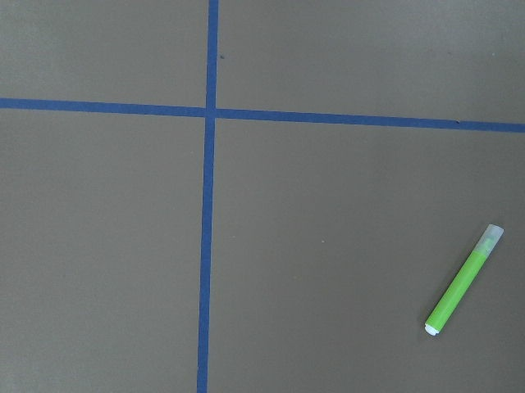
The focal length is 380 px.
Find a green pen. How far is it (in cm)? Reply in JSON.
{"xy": [465, 281], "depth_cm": 39.4}
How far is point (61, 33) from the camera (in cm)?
37.8
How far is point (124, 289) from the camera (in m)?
0.374
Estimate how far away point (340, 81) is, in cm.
40.4
